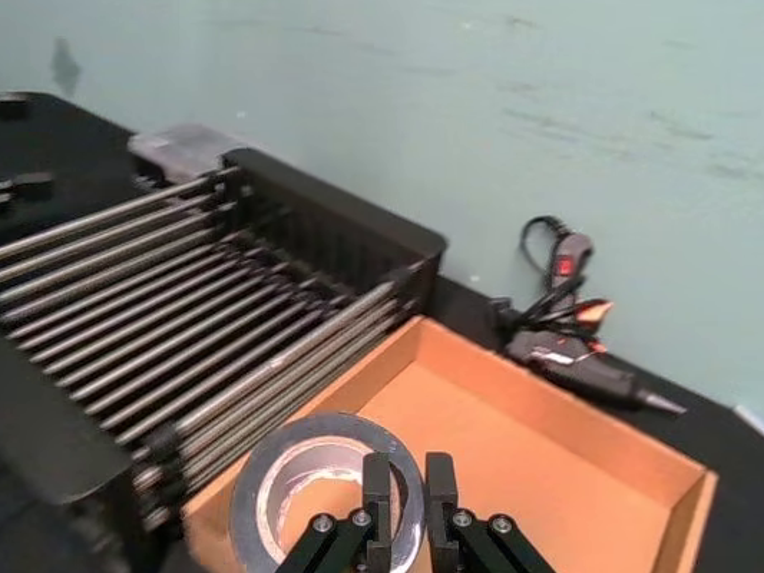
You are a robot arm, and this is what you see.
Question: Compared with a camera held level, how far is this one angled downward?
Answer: 35 degrees

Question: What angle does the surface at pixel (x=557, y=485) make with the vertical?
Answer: 89 degrees

